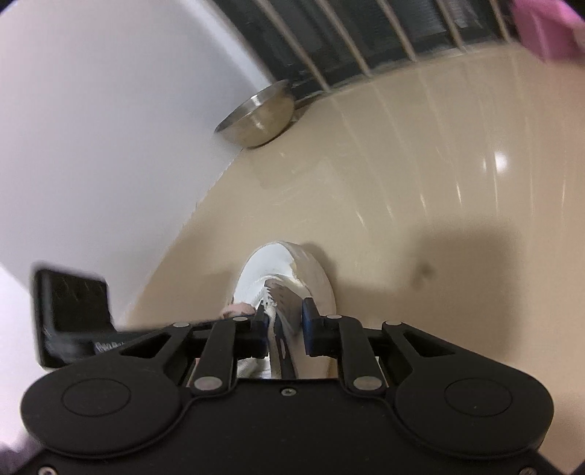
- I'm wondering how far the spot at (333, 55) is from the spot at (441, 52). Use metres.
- Close to 0.286 metres.
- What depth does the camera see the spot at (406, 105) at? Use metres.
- 0.370 metres, roughly.
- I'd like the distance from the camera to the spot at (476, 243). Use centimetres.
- Its depth is about 16.7 centimetres.
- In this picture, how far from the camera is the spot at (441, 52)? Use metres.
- 0.435 metres from the camera.
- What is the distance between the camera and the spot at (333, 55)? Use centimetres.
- The depth is 59.4 centimetres.
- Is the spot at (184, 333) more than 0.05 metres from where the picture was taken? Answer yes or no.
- Yes.
